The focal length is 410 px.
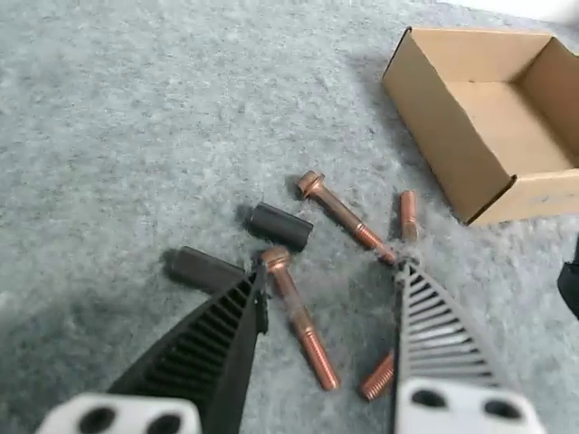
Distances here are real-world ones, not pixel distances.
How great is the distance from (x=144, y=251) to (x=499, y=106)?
321 millimetres

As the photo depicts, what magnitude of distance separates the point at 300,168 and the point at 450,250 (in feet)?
0.352

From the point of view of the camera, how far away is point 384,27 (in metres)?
0.395

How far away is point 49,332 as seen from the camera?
177 mm

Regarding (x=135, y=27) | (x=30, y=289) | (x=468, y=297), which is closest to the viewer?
(x=30, y=289)

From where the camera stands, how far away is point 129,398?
7.5 cm

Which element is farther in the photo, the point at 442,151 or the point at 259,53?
the point at 259,53

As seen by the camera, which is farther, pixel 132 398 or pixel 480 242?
pixel 480 242

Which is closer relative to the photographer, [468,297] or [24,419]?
[24,419]

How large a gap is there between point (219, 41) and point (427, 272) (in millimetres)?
234

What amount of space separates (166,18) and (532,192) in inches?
11.49

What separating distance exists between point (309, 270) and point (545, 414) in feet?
0.465

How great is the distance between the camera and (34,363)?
0.557 feet

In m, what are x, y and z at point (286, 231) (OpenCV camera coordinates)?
(-0.002, 0.008, 0.222)

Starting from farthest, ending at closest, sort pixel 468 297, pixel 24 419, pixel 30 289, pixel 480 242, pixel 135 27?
pixel 135 27 > pixel 480 242 > pixel 468 297 > pixel 30 289 > pixel 24 419

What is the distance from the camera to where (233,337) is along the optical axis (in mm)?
101

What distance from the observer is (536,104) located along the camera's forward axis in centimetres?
37.5

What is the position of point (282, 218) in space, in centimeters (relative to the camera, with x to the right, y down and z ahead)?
(-0.4, 0.0, 22.4)

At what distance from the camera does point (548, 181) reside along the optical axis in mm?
239

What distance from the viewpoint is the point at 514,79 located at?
0.382 metres

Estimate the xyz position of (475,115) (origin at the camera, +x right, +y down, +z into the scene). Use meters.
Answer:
(0.156, -0.086, 0.345)

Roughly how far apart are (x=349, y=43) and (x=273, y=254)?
0.788ft

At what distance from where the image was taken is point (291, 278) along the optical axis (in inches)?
8.64
